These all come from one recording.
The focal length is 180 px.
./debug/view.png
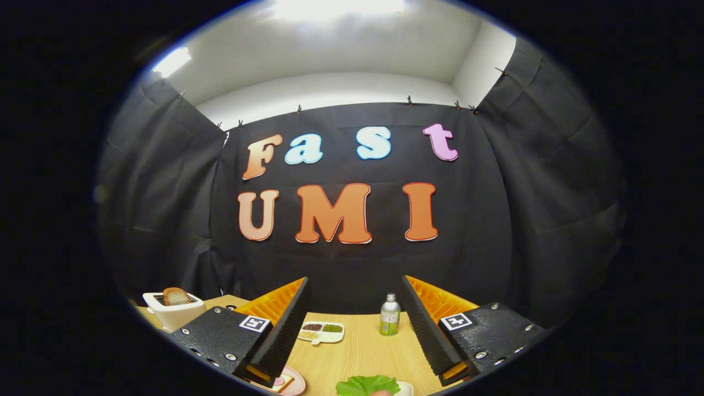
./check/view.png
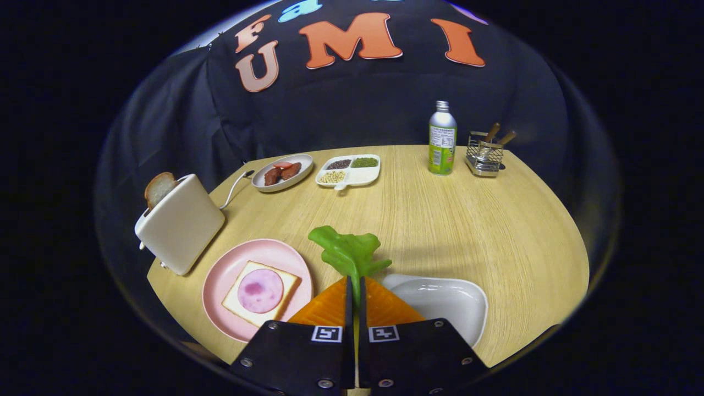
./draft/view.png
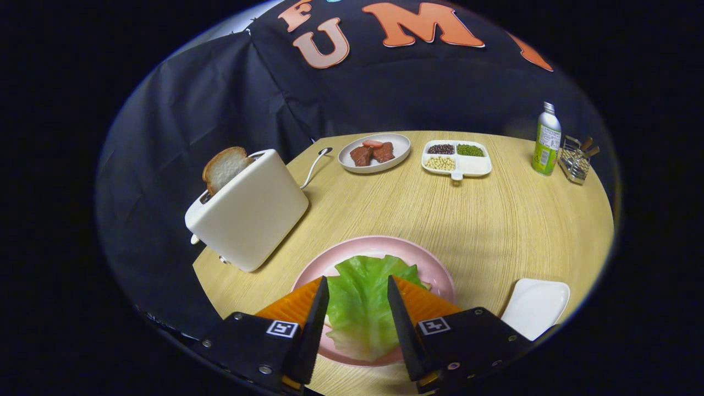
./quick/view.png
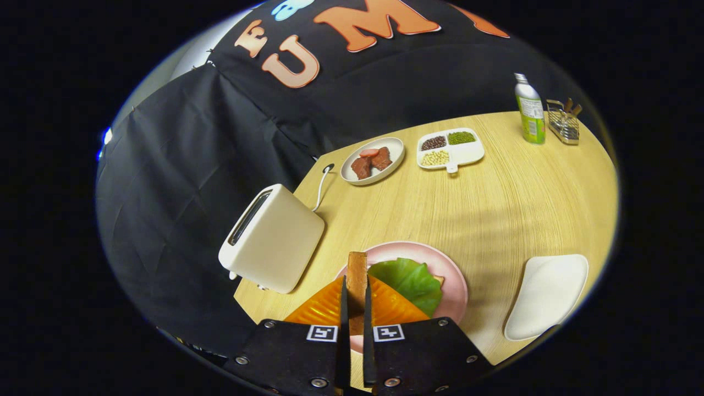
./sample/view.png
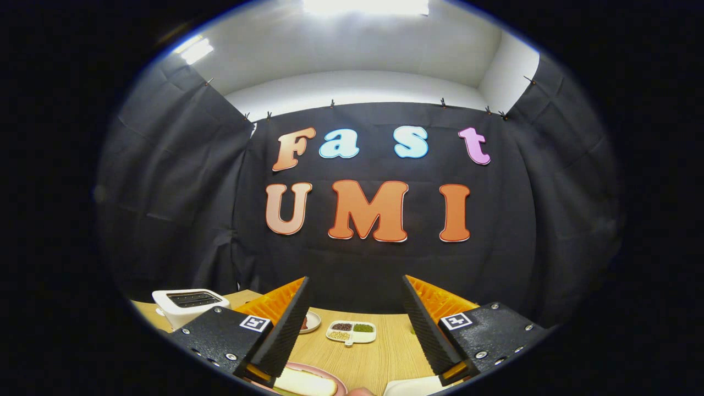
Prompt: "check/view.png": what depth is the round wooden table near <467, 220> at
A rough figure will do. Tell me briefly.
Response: Depth: 265 mm.

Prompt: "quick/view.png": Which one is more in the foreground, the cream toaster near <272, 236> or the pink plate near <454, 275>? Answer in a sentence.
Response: The nearer one is the pink plate.

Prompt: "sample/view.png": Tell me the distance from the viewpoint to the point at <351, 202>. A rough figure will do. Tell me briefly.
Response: Estimated at 876 mm.

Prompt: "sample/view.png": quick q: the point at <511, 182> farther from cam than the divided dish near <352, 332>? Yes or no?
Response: Yes.

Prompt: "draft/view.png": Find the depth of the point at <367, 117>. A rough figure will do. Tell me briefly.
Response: 731 mm from the camera.

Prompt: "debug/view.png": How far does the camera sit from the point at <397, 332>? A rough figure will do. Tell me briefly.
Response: 421 mm.

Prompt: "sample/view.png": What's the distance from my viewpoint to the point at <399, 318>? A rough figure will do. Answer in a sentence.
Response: It's about 553 mm away.

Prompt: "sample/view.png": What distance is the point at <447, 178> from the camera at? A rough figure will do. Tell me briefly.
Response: About 848 mm from the camera.

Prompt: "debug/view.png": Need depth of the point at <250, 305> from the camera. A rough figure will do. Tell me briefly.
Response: About 83 mm.

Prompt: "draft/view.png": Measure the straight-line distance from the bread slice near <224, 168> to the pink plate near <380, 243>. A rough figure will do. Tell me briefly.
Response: roughly 272 mm

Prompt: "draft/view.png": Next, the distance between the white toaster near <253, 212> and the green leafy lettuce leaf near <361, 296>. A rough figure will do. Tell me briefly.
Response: About 221 mm apart.

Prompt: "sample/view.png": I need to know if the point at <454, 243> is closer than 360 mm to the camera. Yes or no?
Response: No.

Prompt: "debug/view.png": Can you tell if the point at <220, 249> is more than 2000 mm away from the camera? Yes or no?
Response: No.

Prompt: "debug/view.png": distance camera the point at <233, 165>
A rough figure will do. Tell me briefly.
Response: Somewhere near 1076 mm.

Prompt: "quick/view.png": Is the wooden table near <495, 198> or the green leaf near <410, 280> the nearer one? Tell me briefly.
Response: Closer: the green leaf

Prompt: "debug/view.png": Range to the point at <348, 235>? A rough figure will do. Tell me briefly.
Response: Maybe 816 mm.

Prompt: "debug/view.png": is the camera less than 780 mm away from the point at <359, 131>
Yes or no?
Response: No.

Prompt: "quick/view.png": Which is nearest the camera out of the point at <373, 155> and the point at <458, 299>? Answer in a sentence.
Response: That would be the point at <458, 299>.

